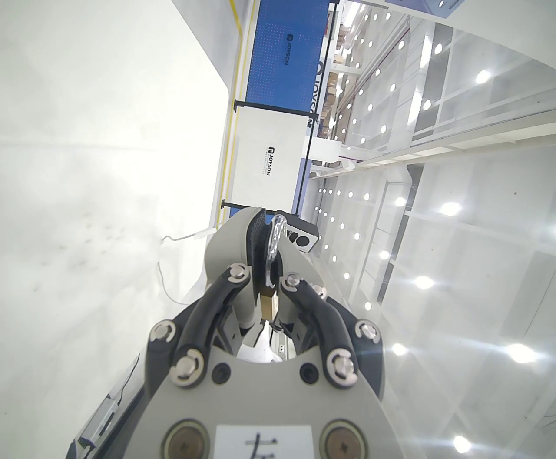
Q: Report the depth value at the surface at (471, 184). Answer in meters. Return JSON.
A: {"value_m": 3.753}
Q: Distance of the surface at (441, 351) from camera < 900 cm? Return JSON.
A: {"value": true}
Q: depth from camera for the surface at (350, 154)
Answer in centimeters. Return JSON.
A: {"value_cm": 629.6}
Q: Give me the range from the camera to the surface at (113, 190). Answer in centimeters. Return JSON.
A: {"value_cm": 24.7}
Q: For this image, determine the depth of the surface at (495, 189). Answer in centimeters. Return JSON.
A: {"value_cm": 337.5}
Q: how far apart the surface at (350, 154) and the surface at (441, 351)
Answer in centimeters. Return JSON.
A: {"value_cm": 536.5}
